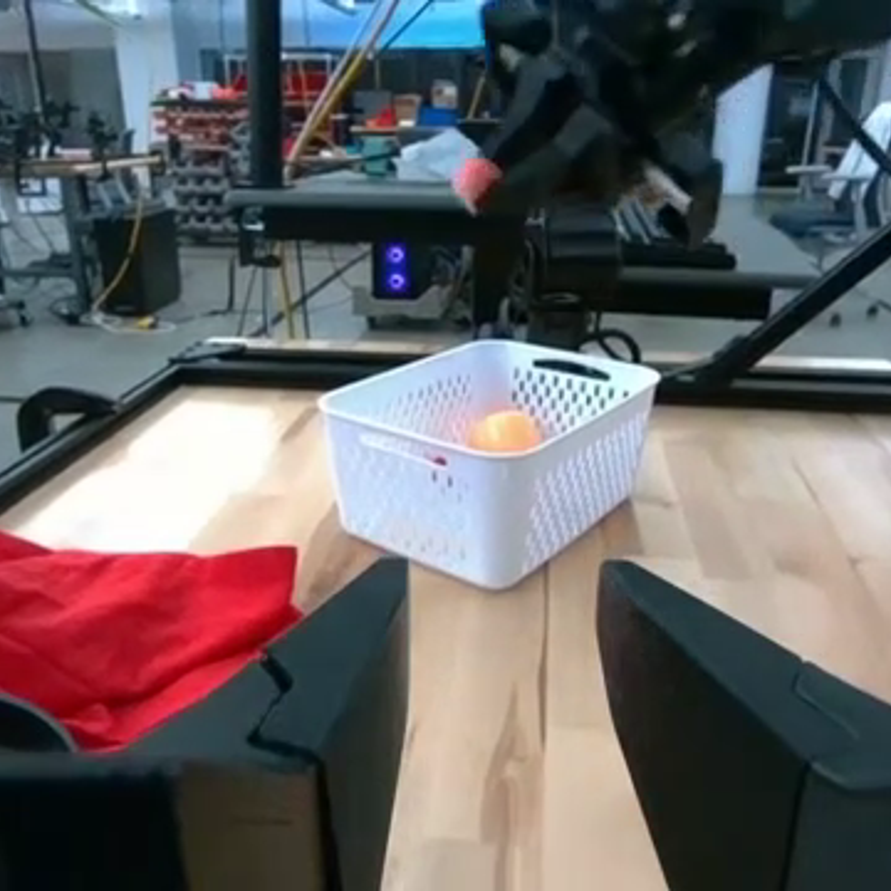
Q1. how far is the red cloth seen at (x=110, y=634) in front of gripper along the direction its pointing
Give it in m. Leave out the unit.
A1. 0.220

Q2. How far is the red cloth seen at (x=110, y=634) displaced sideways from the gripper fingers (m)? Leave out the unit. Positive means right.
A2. -0.160

